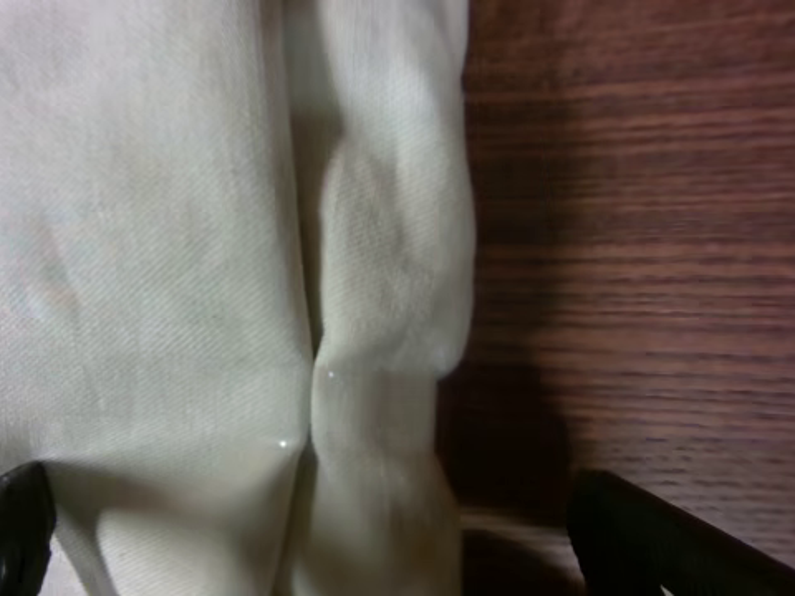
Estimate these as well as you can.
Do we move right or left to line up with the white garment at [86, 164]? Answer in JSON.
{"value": "left"}
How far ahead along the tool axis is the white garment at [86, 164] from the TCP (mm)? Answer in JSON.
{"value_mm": 32}
